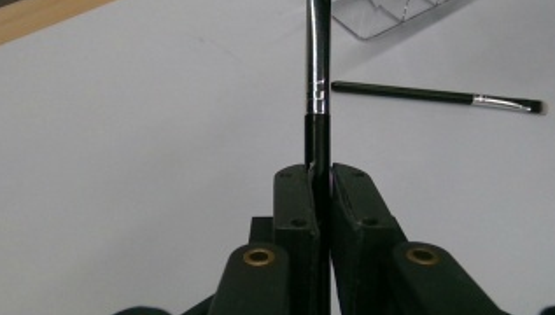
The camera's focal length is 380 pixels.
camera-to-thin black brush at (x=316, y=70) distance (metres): 0.094
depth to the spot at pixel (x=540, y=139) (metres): 0.254
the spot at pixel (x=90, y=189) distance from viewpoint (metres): 0.241
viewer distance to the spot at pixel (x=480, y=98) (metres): 0.272
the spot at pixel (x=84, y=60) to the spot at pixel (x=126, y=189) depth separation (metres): 0.071
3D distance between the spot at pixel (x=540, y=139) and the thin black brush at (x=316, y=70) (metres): 0.232
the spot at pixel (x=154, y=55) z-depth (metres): 0.313
